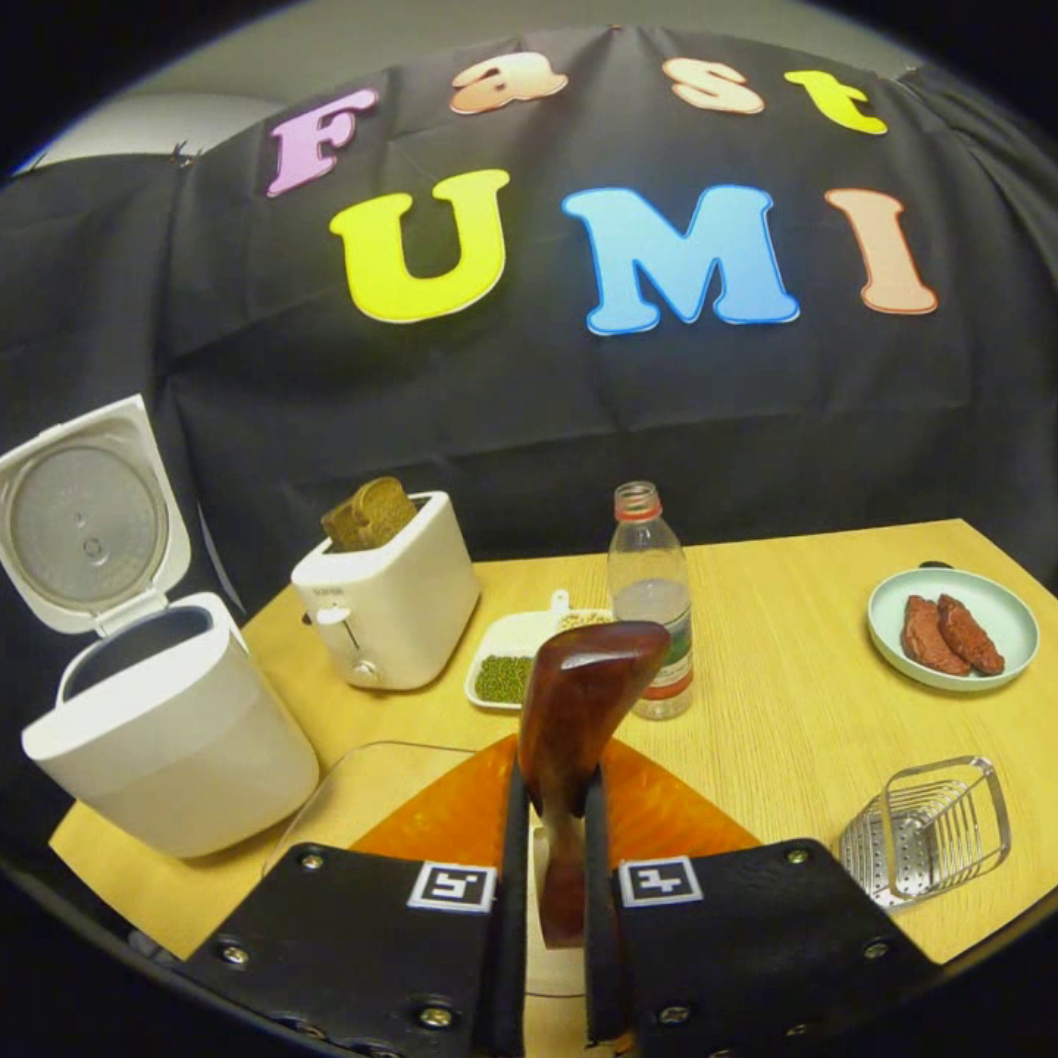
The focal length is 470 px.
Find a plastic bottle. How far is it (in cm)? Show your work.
Location: (651, 604)
Endpoints: (612, 603), (689, 595)
Apparent size = √((689 − 612)² + (603 − 595)²) = 77 px
True size ≈ 5.7 cm
Distance from the camera = focal length × true size / apparent size = 470 × 5.7 / 77 = 34.8 cm
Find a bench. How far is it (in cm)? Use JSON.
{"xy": [782, 735], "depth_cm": 32.7}
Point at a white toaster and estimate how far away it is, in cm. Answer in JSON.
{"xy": [388, 604], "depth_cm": 42.7}
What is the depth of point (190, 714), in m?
0.21
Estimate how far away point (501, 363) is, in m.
0.73
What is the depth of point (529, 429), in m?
0.77
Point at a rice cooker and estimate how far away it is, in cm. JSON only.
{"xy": [171, 722], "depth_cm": 20.2}
